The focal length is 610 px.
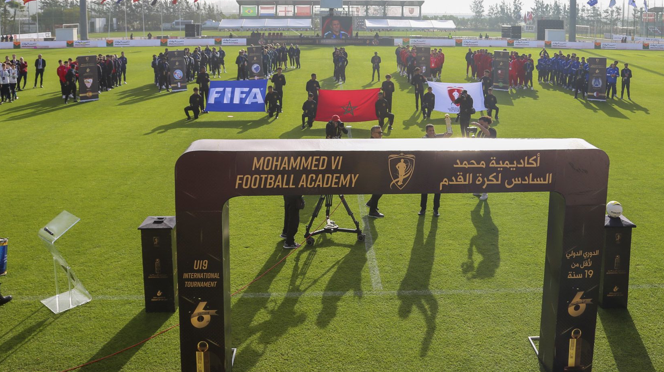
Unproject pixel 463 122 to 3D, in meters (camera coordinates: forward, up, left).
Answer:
(19.48, 2.01, -4.19)

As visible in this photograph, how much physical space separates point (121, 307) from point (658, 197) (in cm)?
1218

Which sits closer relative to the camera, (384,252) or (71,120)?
(384,252)

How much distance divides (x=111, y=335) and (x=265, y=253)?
11.5 ft

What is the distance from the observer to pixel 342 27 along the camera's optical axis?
60.7 metres

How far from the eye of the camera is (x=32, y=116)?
25591 mm

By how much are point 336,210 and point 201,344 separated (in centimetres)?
729

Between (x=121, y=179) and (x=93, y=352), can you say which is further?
(x=121, y=179)

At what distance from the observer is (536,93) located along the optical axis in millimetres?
32525

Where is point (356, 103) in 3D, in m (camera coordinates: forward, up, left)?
(22.61, 3.03, -0.92)

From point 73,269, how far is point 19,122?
1675 cm

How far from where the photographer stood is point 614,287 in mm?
8734

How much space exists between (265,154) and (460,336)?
3.70 m

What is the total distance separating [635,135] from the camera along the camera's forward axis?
22295mm

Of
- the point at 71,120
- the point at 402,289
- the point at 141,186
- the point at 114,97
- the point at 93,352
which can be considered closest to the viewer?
the point at 93,352

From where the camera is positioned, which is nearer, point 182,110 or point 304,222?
point 304,222

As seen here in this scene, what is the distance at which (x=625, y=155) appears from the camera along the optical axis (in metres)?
18.9

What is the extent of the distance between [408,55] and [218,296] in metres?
31.6

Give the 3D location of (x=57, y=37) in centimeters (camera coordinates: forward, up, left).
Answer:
(7149, 1716, 3180)

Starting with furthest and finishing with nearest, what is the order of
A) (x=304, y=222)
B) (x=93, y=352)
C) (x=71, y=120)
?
(x=71, y=120) → (x=304, y=222) → (x=93, y=352)

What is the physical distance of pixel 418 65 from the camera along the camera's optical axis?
34.1 metres

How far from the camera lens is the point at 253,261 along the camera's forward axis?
35.1 ft

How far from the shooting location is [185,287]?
21.6ft
